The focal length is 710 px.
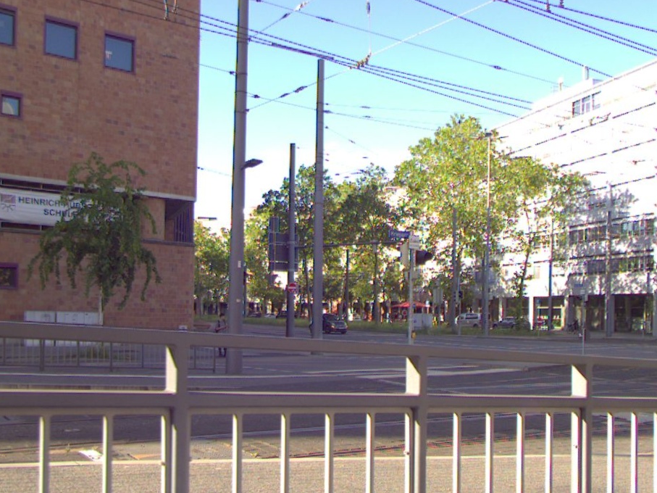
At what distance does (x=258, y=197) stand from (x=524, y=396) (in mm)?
60199

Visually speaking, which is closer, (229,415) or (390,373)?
(229,415)

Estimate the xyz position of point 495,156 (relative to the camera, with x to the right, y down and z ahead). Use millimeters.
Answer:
(14454, -7496, 64595)

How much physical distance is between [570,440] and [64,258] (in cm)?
2541

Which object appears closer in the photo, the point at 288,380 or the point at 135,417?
the point at 135,417

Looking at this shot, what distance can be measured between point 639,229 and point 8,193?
5878 centimetres

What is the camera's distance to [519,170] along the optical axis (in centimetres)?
6266

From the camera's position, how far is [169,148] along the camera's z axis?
32.5 meters

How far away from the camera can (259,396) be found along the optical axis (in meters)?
10.7

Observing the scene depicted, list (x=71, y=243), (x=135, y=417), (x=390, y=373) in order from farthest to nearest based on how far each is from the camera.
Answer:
(x=71, y=243) → (x=390, y=373) → (x=135, y=417)

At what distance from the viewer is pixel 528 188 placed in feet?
203

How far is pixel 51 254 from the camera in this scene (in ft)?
94.5

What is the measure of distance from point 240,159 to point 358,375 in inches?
207

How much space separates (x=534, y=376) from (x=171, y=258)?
20213 mm

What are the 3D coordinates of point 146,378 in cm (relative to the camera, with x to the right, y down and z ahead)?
(-323, 223, 1230)

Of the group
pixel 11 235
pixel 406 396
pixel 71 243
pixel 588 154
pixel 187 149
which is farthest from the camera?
pixel 588 154

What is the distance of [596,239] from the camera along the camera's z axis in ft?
244

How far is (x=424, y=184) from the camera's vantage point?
71276 mm

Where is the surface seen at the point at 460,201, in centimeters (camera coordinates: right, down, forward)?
(1142, -375, 6406)

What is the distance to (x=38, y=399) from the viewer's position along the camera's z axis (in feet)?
33.1

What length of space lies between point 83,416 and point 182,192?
81.6ft

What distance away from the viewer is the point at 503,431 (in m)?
8.51

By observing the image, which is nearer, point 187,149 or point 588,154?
point 187,149
